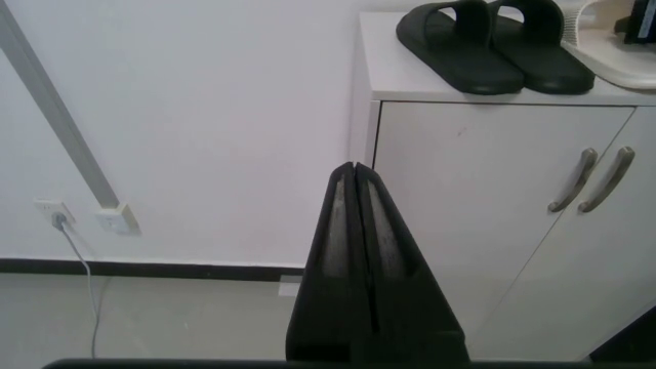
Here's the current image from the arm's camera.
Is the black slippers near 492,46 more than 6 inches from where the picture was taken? Yes.
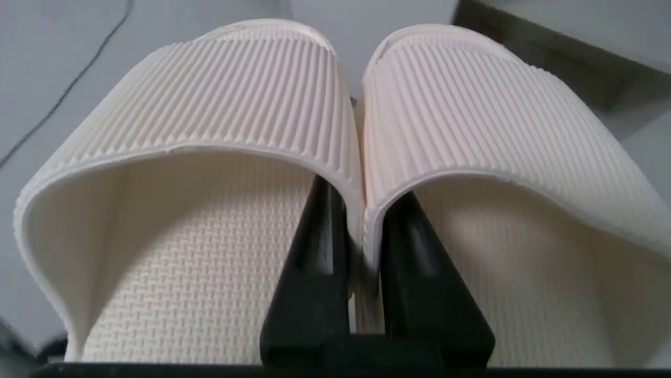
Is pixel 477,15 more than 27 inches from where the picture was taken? No.
